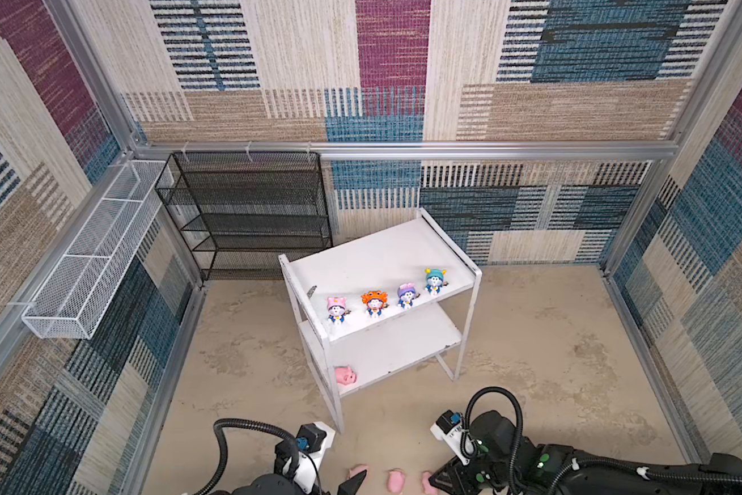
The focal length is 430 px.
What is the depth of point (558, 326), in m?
1.12
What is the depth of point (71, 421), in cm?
77.4
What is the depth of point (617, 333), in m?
1.10
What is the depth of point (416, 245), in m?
0.81
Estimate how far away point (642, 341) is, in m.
1.13
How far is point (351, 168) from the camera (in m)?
1.03
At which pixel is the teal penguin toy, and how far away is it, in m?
(435, 278), 0.701 m
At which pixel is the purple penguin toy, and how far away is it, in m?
(406, 292), 0.681 m
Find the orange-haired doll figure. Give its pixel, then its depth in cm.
(374, 301), 67.1 cm
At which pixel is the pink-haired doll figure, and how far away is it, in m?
(336, 310), 0.664 m
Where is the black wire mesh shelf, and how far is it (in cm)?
(237, 213), 111.9 cm
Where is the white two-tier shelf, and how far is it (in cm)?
(377, 302), 67.2 cm
